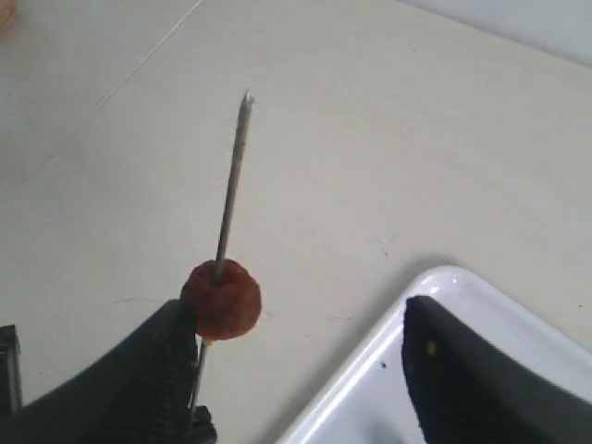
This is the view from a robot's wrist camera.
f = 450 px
Input: How far would I have to move to get from the surface at x=227, y=152 to the surface at x=203, y=310 in a straight line?
Output: Looks like 0.391m.
Input: If I'm looking through this camera, how far away is the surface at x=203, y=310?
Output: It's roughly 0.122m from the lens.
Input: Work out how far the surface at x=588, y=61 is from the camera's viewpoint.
Output: Somewhere near 0.386m.
Input: So how far is the surface at x=72, y=336 from the surface at x=136, y=363?
Output: Just about 0.447m.
Input: how far away is the surface at x=363, y=27 from the camera in this shot
Output: That's 0.502m.
Input: Has the surface at x=348, y=323 got more than 0.8m of space between it and the camera? (Y/N)
Output: N.
Input: Can you measure the surface at x=363, y=27 to the surface at x=348, y=323?
Output: Roughly 0.320m.
